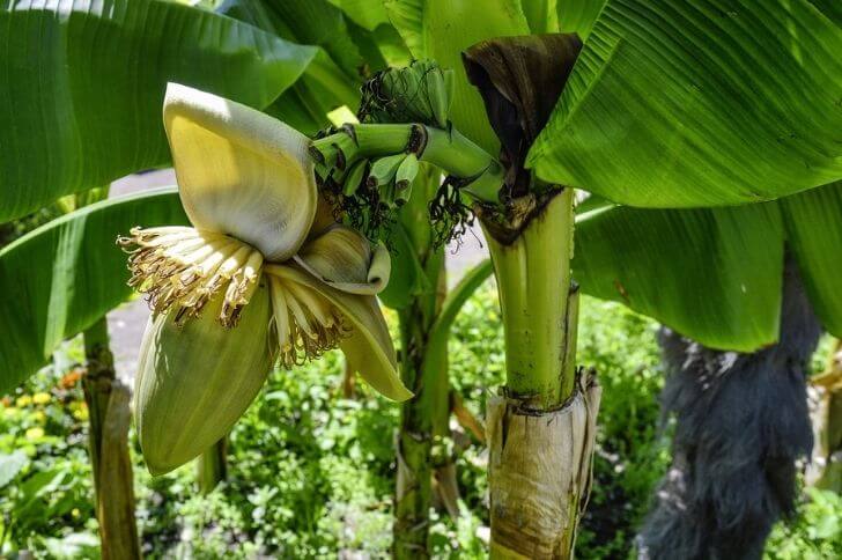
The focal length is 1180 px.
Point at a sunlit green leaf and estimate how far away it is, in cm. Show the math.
Pixel: (688, 267)
Opposite edges: (577, 242), (781, 288)
Apparent size = sqrt((781 - 577)**2 + (288 - 242)**2) = 209 px
Physical size ~ 25.0 cm
Depth = focal length * physical size / apparent size = 1180 * 25.0 / 209 = 141.1 cm
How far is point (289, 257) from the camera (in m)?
0.922
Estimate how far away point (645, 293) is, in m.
1.416
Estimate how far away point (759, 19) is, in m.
0.935
